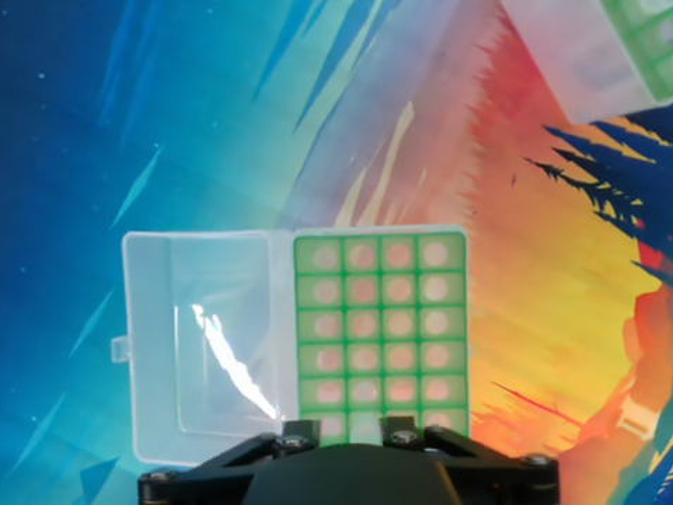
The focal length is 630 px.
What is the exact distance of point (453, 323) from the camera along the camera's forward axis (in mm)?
306

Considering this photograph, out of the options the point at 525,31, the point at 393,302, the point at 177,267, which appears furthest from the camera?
the point at 177,267

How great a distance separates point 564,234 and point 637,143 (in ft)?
0.26

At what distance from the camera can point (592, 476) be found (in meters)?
0.45

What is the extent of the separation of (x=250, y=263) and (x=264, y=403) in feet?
0.33

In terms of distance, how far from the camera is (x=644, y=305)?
0.44 m

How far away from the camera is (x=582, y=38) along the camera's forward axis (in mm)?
335

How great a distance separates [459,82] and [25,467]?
1.331ft

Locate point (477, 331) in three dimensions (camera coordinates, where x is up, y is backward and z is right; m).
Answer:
(-0.056, -0.442, 0.099)

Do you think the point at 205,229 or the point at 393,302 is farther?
the point at 205,229

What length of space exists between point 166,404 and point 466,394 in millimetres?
236

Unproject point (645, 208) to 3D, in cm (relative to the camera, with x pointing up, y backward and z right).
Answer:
(3.0, -43.3, 21.3)

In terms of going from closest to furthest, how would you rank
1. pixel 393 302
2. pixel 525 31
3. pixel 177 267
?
pixel 393 302
pixel 525 31
pixel 177 267

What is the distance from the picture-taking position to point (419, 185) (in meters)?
0.43

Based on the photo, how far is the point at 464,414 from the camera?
309 mm

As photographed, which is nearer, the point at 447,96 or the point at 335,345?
the point at 335,345

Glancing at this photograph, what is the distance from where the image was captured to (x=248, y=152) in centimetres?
43.7

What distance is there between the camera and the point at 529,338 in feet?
1.45

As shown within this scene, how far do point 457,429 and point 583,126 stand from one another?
0.24 m

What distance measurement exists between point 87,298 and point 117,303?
2.0cm

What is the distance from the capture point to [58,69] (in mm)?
435

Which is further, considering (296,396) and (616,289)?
(616,289)

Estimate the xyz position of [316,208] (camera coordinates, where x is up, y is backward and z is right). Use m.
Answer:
(0.031, -0.438, -0.014)
